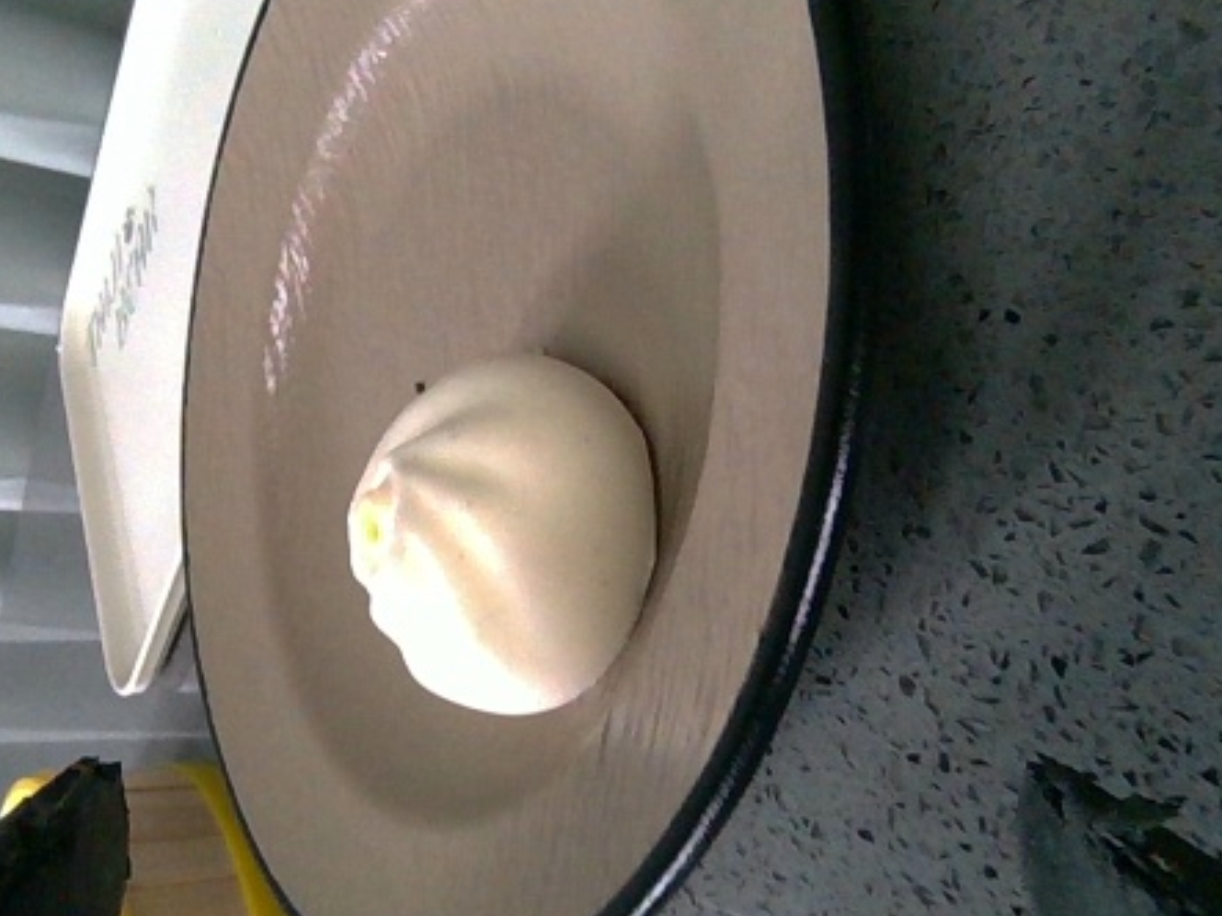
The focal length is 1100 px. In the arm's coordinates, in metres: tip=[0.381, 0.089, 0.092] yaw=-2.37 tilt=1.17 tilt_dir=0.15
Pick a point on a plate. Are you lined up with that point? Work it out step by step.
Plate: pixel (544, 117)
Where the gripper would land if lowered vertically: (1059, 745)
Gap right in the image ≈ -0.086 m
Gap up in the image ≈ 0.107 m
Image right, in the arm's axes = (cos(yaw), sin(yaw)) = (cos(-2.37), sin(-2.37)) = (-0.717, -0.697)
Image up, in the arm's axes = (-sin(yaw), cos(yaw)) = (0.697, -0.717)
Move = gap right * image right + gap up * image up = -0.086 * (-0.717, -0.697) + 0.107 * (0.697, -0.717) = (0.136, -0.017) m
Target = tip + move = (0.381, 0.089) + (0.136, -0.017) = (0.517, 0.072) m
Length of the move = sqrt(0.136^2 + (-0.017)^2) = 0.137 m
Lined up (within 0.02 m)? 0.137 >= 0.02, so no
